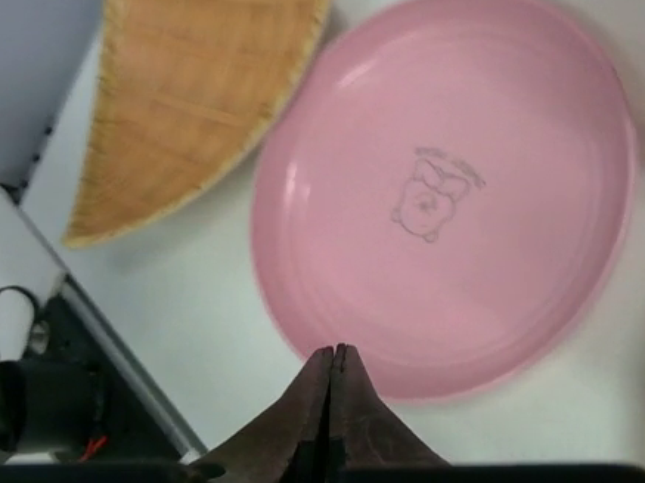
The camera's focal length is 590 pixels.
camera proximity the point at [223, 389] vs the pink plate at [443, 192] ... The pink plate at [443, 192].
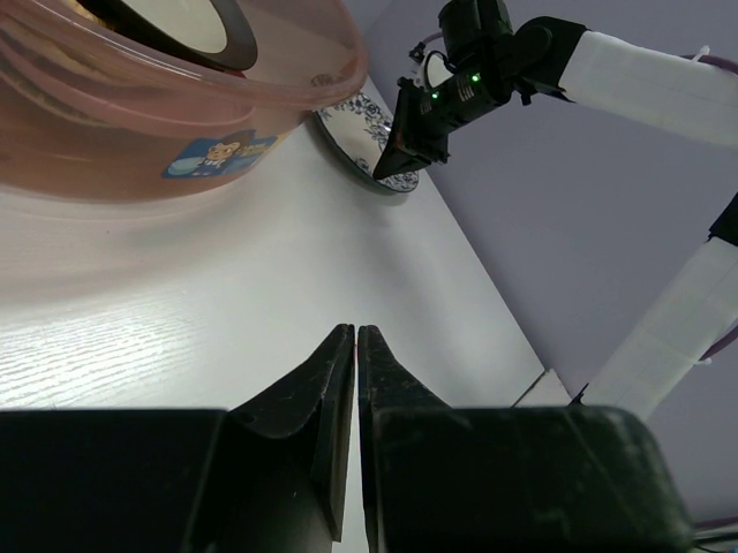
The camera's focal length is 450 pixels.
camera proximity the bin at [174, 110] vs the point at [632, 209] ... The bin at [174, 110].
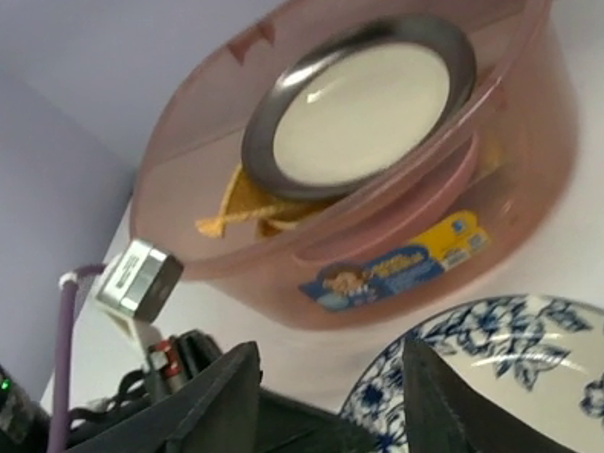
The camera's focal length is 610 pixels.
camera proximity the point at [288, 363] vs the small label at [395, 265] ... The small label at [395, 265].
